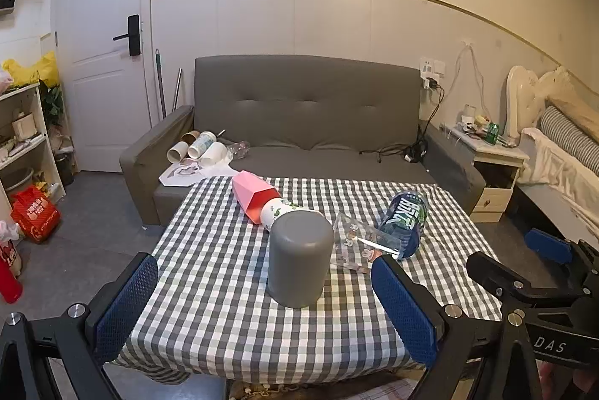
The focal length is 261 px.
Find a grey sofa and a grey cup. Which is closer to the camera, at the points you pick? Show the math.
Grey sofa: pixel (307, 129), depth ≈ 120.2 cm
Grey cup: pixel (299, 258), depth ≈ 23.9 cm
Depths: 23.9 < 120.2
Closer: grey cup
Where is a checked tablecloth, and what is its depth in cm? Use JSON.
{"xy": [211, 264], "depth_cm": 33.9}
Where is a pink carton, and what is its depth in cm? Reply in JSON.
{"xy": [253, 195], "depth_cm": 39.5}
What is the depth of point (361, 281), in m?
0.31
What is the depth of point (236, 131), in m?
1.25
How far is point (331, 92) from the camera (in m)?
1.14
